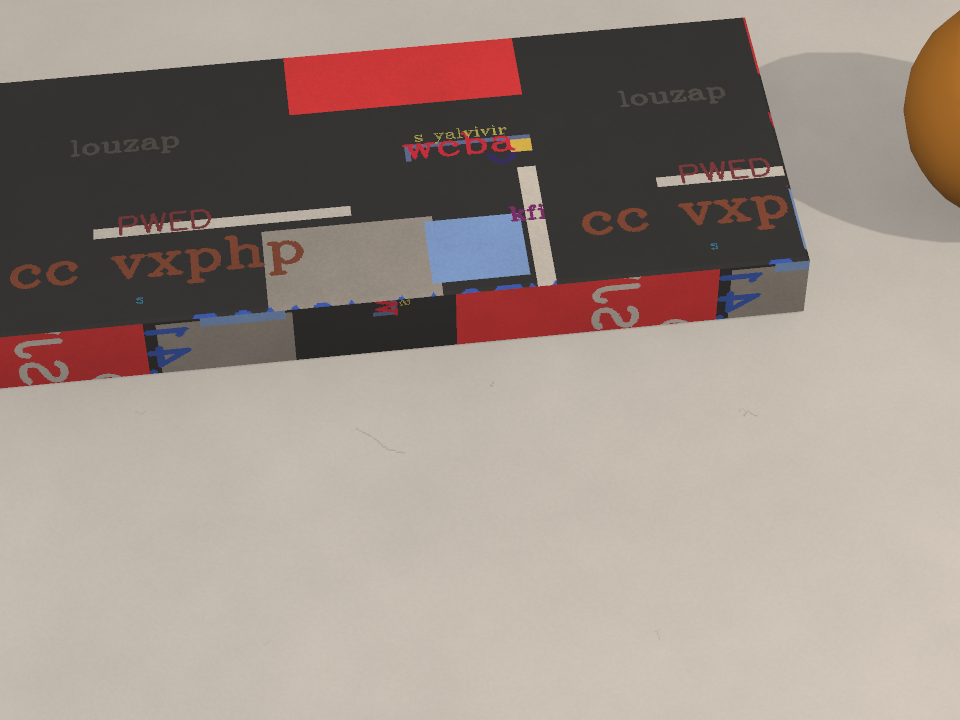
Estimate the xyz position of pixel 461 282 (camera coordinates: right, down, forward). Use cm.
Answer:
(-0.5, -1.9, 67.2)

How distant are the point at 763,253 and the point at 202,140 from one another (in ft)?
0.483

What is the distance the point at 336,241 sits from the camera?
0.682 meters

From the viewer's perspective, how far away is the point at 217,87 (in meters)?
0.717

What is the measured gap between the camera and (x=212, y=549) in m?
0.646

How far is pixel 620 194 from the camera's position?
69.1 cm

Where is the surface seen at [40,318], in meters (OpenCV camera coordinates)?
(-0.107, -0.010, 0.666)

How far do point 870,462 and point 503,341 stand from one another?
97 mm

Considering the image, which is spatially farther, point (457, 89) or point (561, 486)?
point (457, 89)

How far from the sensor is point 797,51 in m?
0.754

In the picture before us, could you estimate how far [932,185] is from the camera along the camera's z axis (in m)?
0.706

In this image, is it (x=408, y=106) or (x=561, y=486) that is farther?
(x=408, y=106)

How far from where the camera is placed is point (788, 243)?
680mm

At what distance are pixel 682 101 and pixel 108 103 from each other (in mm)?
150

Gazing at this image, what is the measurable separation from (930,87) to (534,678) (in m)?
0.184

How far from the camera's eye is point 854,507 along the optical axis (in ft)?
2.142

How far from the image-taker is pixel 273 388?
26.69 inches

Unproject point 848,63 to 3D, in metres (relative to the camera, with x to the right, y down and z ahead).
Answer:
(0.101, -0.081, 0.751)

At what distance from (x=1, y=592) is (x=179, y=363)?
7.6 cm

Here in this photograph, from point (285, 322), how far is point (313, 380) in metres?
0.018
